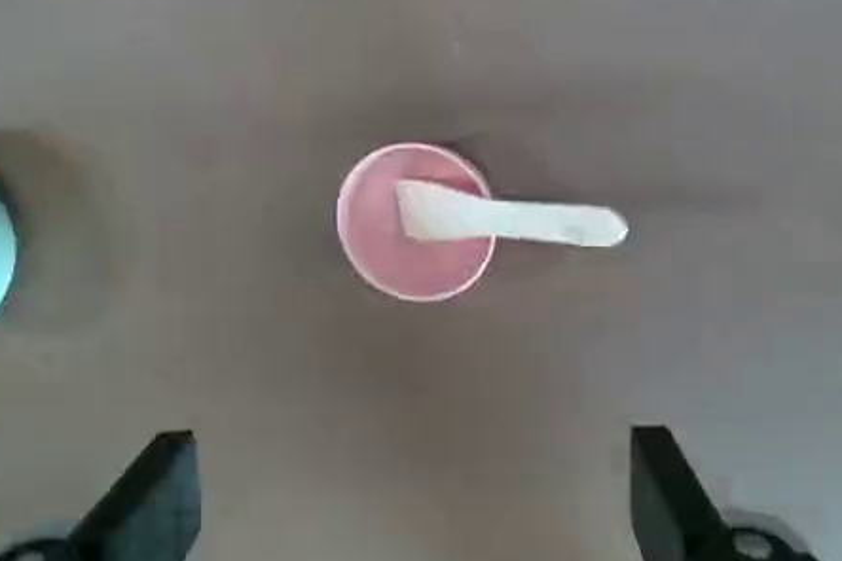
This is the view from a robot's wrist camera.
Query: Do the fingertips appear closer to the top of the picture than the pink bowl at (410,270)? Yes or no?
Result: No.
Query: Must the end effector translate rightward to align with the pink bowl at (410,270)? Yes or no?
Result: No
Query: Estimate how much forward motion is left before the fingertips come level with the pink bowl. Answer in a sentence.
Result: Only counting the approach direction, the pink bowl is forward of the fingertip plane by 40.7 centimetres.
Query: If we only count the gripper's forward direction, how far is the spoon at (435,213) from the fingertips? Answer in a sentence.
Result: For the fingertips to be even with the spoon, the arm must advance 41.4 centimetres.
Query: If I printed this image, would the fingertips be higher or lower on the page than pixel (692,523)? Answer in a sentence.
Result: The fingertips are higher in the image.
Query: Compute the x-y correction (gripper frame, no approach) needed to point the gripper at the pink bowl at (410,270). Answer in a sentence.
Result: It's 3.2 centimetres left and 6.7 centimetres down in the gripper's frame.
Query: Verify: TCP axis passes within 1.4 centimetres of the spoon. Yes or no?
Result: No
